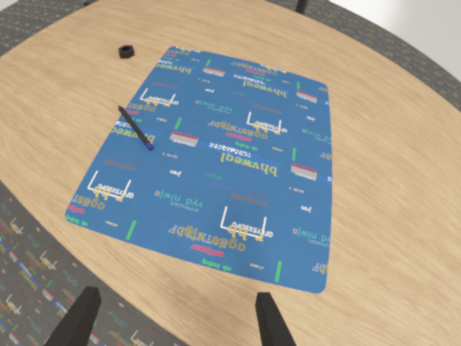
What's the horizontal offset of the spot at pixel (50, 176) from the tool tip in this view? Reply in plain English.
About 21.3 centimetres to the left.
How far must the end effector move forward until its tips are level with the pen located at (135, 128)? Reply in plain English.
That'd be 32.2 centimetres.
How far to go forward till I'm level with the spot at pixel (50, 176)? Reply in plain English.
Looks like 25.7 centimetres.
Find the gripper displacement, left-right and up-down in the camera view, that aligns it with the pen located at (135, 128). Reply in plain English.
Adjust 9.0 centimetres to the left and 2.8 centimetres up.
